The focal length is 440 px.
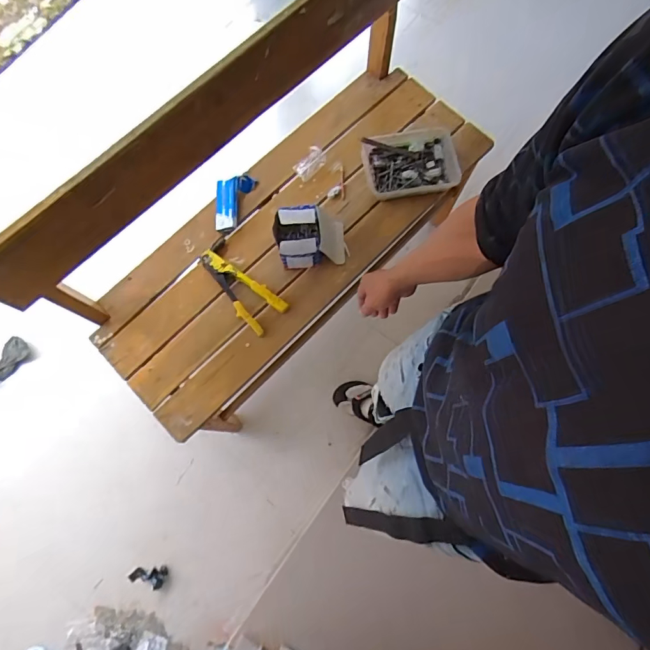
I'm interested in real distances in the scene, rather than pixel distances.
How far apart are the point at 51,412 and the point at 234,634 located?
2.855 ft

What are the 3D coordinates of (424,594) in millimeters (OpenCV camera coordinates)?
(295, 800, 1312)

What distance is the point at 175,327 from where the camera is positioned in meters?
1.086

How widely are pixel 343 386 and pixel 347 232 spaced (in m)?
0.529

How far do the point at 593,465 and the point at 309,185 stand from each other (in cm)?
106.3

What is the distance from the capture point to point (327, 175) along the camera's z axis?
1.184 meters

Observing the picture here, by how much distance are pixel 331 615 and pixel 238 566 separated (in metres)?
0.304

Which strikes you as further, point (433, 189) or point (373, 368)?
point (373, 368)

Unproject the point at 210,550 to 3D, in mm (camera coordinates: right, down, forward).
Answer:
(-342, 674, 1320)

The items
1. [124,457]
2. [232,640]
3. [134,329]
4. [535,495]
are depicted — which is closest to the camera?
[535,495]

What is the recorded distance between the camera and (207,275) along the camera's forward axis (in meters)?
1.083

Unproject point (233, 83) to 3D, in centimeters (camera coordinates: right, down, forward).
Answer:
(-17.1, -45.0, 82.6)

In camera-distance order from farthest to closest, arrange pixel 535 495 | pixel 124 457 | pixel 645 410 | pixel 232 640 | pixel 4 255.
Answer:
1. pixel 124 457
2. pixel 232 640
3. pixel 4 255
4. pixel 535 495
5. pixel 645 410

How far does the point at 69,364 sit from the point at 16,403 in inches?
8.71

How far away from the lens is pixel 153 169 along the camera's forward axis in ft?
2.736

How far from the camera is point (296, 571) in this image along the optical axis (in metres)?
1.320

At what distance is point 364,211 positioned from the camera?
1.143m

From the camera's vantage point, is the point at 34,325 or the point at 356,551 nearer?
the point at 356,551

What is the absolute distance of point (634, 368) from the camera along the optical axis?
222 mm

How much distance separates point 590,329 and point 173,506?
1353mm

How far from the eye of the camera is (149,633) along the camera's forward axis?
1229 mm

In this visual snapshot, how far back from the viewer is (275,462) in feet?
4.547
